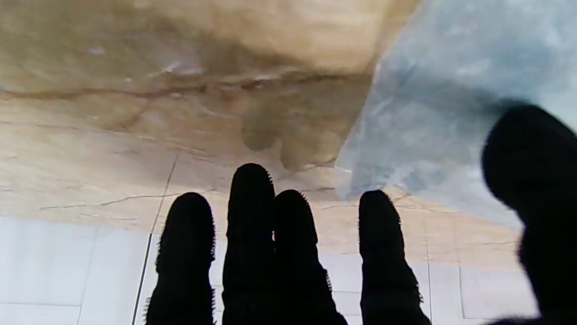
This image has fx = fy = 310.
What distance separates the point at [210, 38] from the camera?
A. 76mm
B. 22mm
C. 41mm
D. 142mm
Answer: A
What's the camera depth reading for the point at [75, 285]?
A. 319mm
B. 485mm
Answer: A
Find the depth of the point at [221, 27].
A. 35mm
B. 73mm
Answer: B
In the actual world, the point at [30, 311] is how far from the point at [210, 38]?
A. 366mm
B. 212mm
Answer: A
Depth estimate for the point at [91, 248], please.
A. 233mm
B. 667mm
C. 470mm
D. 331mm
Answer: D
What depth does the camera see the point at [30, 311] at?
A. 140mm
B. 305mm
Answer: B
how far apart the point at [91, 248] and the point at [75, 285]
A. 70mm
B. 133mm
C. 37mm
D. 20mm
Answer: C
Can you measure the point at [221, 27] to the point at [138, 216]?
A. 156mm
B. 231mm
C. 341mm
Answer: B
